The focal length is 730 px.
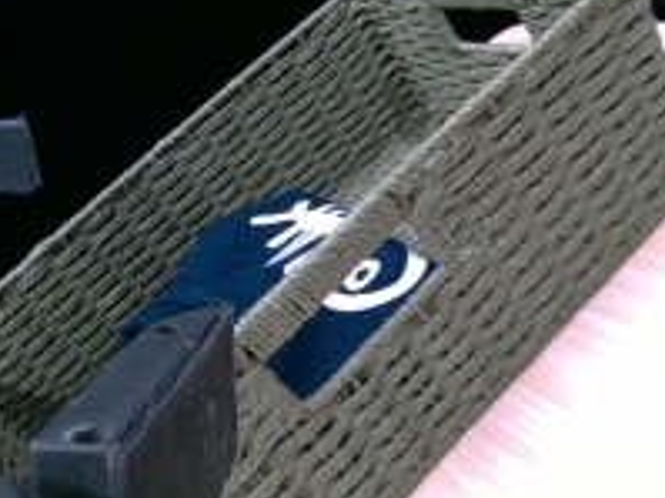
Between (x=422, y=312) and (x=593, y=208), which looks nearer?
(x=422, y=312)

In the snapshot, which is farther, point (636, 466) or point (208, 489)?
point (636, 466)

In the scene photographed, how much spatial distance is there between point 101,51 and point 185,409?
40.98 inches

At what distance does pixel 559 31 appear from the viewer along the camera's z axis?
302mm

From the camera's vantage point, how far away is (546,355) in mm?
335

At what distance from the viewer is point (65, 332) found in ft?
1.61

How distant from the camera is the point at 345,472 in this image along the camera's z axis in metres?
0.30

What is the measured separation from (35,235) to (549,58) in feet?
3.00

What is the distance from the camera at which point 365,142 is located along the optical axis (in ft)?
1.84

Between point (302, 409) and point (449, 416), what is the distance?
75 millimetres

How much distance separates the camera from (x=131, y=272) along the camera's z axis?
503 mm

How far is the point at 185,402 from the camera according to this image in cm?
8.1

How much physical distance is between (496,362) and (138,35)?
87.3cm

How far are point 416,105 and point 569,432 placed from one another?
332 millimetres

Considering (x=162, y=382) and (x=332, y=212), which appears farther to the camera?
(x=332, y=212)

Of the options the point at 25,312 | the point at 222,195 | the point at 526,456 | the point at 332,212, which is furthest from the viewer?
the point at 222,195

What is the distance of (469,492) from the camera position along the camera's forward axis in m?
0.30

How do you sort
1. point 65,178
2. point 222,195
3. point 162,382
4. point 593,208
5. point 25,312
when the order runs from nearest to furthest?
point 162,382
point 593,208
point 25,312
point 222,195
point 65,178

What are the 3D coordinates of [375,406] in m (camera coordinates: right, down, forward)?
(0.019, 0.066, 0.301)

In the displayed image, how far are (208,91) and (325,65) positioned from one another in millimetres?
626

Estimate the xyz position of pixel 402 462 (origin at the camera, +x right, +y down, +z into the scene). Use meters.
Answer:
(0.031, 0.094, 0.313)

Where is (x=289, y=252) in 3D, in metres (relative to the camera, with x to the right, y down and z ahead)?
(-0.024, 0.002, 0.419)

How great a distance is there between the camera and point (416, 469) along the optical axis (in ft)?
1.04
